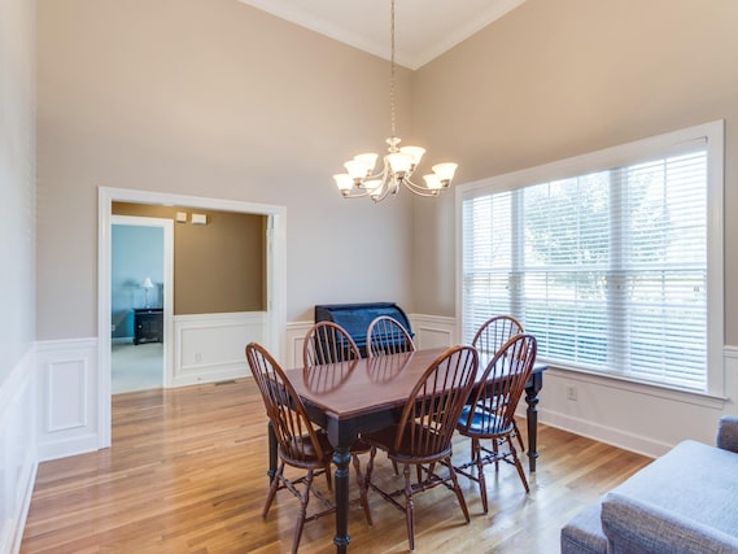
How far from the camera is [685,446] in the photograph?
2.07m

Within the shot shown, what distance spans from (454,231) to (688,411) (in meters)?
2.62

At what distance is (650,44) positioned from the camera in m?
3.11

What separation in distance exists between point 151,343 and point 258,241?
160 inches

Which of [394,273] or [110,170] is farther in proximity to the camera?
[394,273]

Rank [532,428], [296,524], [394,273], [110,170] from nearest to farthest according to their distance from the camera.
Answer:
[296,524] → [532,428] → [110,170] → [394,273]

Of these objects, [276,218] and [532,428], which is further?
[276,218]

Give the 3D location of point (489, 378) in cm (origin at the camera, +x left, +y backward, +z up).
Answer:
(-71, -240, -60)

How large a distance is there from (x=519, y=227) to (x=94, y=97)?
3887 mm

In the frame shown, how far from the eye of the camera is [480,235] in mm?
4395

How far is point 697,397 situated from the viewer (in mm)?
2897

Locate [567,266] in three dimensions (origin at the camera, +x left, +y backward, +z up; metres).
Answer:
(-1.75, -3.63, 0.09)

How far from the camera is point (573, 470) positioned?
285cm

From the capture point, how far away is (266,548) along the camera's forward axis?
200 cm

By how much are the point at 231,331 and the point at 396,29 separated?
4.18 m

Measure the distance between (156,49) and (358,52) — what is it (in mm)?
2243

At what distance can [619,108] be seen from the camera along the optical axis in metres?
3.29

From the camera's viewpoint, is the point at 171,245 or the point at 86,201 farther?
the point at 171,245

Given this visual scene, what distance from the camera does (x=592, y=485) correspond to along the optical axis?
264cm

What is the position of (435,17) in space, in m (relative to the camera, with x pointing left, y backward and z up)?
(-0.69, -4.27, 2.72)

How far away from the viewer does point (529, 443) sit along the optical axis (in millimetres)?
2828

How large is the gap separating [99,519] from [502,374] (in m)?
2.44

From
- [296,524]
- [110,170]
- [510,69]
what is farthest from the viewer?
[510,69]
